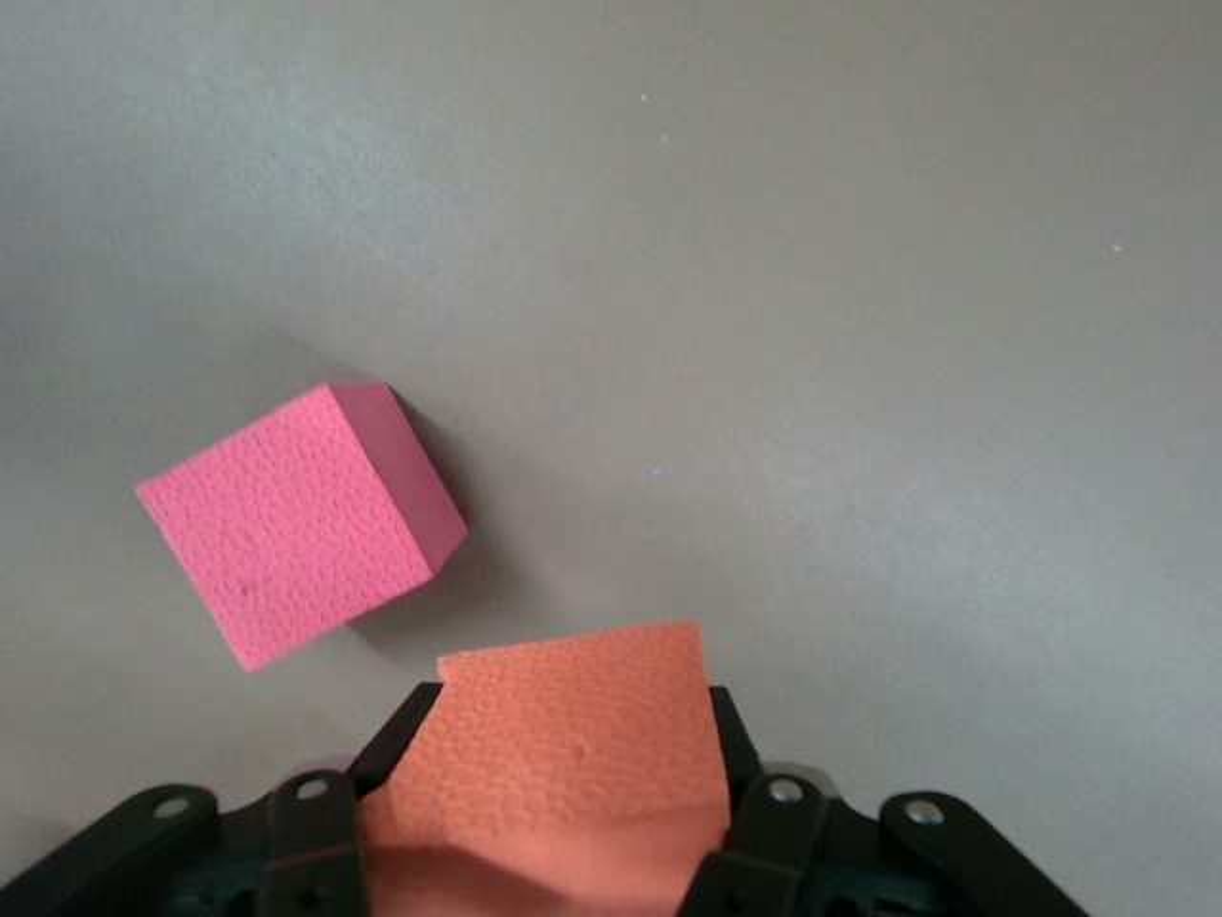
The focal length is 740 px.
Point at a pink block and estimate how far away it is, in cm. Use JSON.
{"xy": [316, 514], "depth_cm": 20.0}
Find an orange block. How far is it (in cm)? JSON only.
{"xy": [558, 788], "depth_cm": 10.8}
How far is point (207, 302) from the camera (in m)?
0.252
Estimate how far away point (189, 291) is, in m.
0.251
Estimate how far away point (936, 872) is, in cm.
8.7
